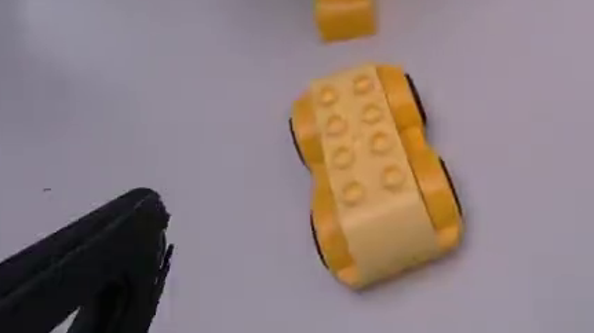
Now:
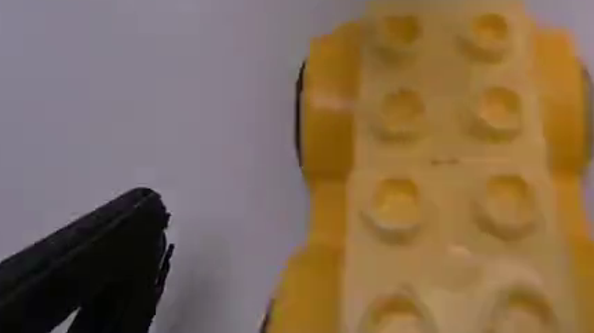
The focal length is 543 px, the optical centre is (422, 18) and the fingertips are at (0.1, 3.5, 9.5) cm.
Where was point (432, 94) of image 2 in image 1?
[345, 113]
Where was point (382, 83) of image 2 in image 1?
[324, 115]
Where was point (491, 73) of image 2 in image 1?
[366, 97]
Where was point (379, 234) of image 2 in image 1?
[339, 167]
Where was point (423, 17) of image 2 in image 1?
[334, 83]
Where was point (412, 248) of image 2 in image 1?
[352, 168]
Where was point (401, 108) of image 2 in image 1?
[335, 122]
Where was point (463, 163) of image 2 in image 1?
[363, 133]
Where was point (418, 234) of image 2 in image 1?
[352, 163]
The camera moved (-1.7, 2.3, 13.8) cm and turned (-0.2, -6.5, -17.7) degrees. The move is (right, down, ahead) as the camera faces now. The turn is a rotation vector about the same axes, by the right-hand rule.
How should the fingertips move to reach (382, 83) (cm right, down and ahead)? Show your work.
Same point in image 1: (324, 115)
Lens distortion: too large to triangulate
Depth ~ 9.8 cm
Right of the camera = (x - centre x) * depth / focal length = (382 - 422) * 9.8 / 543 = -0.7 cm
Down from the camera = (y - centre y) * depth / focal length = (83 - 18) * 9.8 / 543 = 1.2 cm
Offset = (right, down, depth) - fingertips = (-0.7, 1.2, 9.8) - (0.1, 3.5, 9.5) = (-0.8, -2.3, 0.3) cm
Would the fingertips close on that exact spot? no
